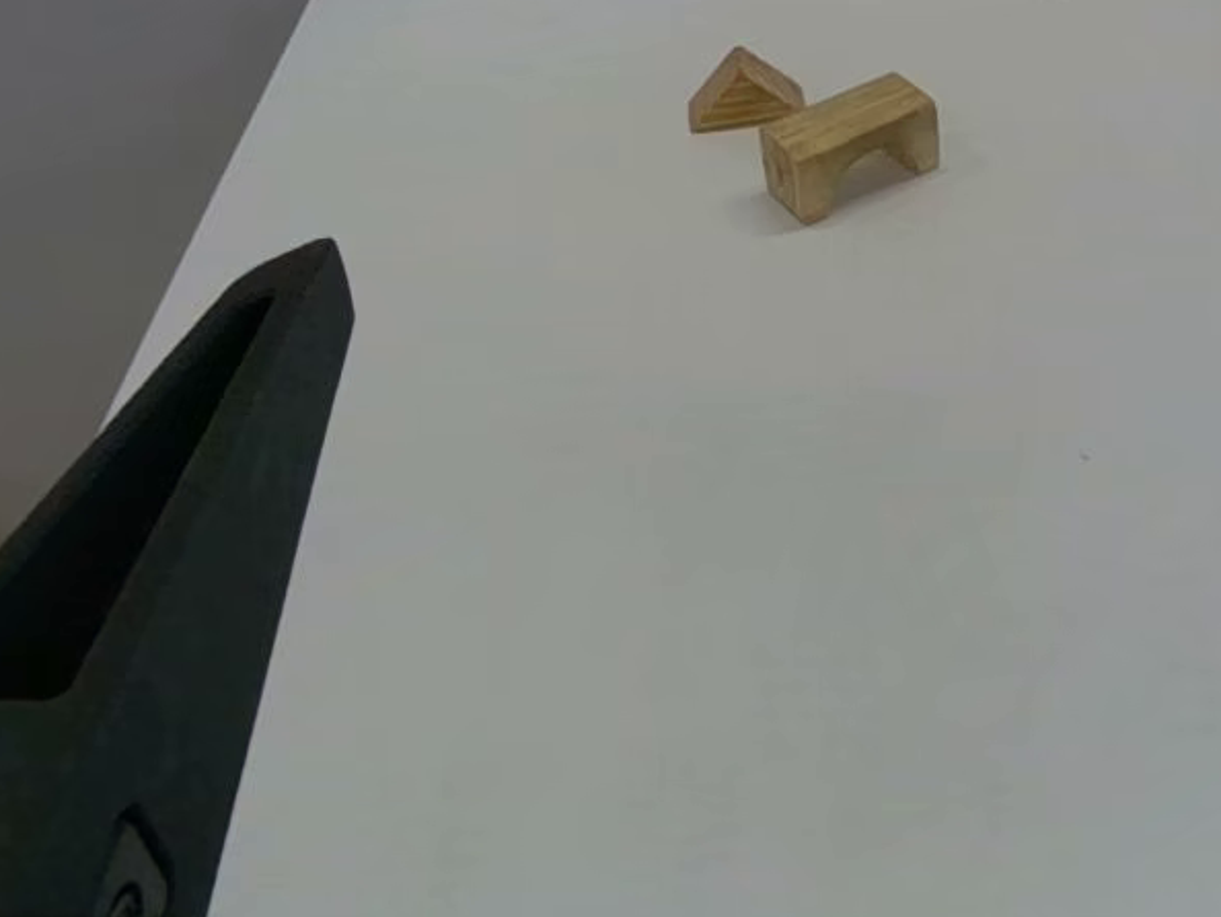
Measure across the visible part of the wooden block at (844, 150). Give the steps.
Actual size: about 6.6 cm
Edge pixels: (768, 182), (935, 113)
Size in the image = sqrt((935 - 768)^2 + (182 - 113)^2) = 181 px
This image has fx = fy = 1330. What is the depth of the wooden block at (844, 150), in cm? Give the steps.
Distance = focal length * actual size / size in the image = 1330 * 6.6 / 181 = 48.5 cm
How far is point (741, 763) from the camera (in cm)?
32.6
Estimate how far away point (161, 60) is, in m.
0.766
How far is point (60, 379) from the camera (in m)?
0.927
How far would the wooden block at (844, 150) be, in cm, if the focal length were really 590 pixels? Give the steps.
Distance = focal length * actual size / size in the image = 590 * 6.6 / 181 = 21.5 cm
